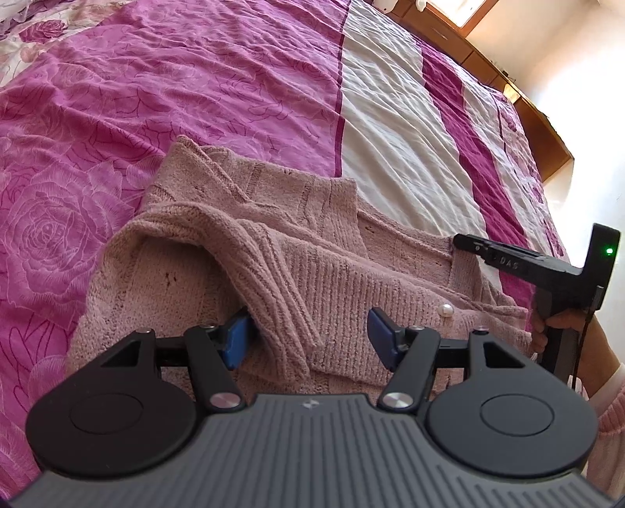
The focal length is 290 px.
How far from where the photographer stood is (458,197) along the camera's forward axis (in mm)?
435

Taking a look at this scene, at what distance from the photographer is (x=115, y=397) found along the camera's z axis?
0.169 feet

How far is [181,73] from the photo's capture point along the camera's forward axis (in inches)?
11.23

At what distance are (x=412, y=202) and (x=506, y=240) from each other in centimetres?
26.7

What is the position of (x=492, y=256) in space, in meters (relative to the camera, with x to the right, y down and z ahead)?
(0.190, 0.012, 0.266)

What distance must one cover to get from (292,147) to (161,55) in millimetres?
228

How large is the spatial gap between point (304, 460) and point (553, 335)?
0.327 m

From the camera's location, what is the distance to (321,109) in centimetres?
36.4

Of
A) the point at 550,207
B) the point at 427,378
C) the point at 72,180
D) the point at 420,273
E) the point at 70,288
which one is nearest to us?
the point at 427,378

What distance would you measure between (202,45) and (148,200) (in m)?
0.335

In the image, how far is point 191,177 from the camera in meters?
0.198

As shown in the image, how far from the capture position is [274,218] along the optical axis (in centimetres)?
21.4

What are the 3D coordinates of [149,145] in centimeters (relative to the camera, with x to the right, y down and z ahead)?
(-14.0, -8.5, 21.1)

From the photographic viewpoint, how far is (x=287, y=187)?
25.8cm

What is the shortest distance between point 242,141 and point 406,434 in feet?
0.926

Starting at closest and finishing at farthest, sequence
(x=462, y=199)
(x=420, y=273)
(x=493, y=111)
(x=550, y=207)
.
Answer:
(x=420, y=273) → (x=462, y=199) → (x=493, y=111) → (x=550, y=207)

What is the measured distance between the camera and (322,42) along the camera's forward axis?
21.93 inches

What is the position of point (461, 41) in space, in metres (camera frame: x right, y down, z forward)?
(1.228, -1.680, 1.736)

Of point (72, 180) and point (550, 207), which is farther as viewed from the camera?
point (550, 207)

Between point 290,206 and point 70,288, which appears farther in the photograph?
point 290,206

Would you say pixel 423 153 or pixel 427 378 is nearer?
pixel 427 378

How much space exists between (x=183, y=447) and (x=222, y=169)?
0.677 feet

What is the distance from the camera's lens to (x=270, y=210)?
0.712ft
